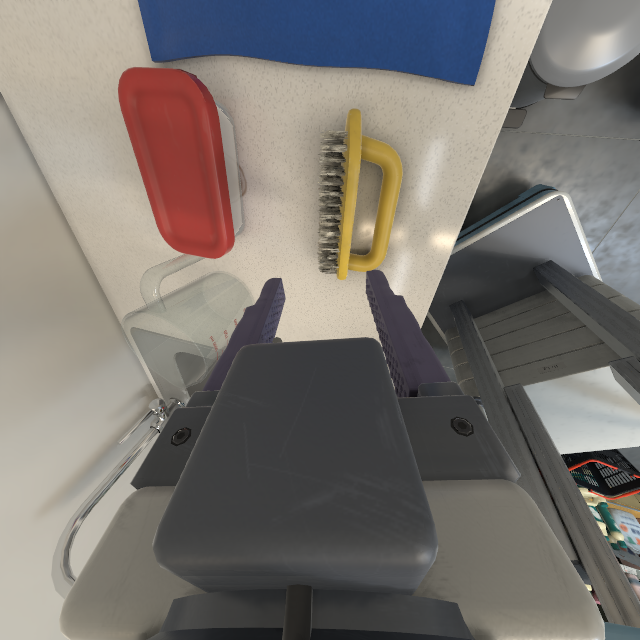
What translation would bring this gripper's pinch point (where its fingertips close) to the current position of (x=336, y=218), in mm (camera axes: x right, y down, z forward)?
(14, -81, 83)

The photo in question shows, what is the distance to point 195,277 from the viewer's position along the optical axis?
1.357ft

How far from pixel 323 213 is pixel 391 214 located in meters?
0.073

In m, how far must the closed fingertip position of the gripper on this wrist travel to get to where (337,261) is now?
0.133

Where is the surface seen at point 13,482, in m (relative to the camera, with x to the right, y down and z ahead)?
(-0.543, 0.288, 0.424)

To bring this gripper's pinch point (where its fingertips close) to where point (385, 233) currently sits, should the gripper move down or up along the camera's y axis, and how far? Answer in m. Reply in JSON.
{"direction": "up", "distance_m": 0.073}

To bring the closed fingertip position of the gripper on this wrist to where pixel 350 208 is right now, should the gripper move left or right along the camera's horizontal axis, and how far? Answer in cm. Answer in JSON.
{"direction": "right", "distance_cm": 2.7}

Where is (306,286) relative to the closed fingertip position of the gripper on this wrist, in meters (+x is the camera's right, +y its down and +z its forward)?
(-0.024, -0.027, 0.199)

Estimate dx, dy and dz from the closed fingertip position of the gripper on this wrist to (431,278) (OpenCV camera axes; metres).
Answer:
(0.141, -0.029, 0.143)

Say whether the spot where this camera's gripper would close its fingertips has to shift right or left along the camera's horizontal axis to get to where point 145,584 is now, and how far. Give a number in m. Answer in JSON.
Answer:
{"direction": "left", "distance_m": 0.031}

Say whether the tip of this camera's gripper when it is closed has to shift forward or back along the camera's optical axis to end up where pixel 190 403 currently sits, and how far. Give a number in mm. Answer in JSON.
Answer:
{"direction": "back", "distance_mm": 90}

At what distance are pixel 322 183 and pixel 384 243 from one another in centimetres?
9.5

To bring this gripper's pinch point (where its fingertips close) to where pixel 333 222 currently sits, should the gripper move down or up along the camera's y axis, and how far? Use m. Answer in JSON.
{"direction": "up", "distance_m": 0.084}

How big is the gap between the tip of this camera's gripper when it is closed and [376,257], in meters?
0.146

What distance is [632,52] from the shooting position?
1.604 feet

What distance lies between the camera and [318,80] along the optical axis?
0.766ft

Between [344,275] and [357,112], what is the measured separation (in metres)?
0.150

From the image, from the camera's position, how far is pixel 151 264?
424 mm

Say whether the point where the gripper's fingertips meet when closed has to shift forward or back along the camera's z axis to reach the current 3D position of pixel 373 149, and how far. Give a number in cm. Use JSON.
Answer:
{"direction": "forward", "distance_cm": 5.3}

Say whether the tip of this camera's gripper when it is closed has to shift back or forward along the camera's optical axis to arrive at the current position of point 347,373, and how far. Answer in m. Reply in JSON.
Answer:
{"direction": "back", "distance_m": 0.124}
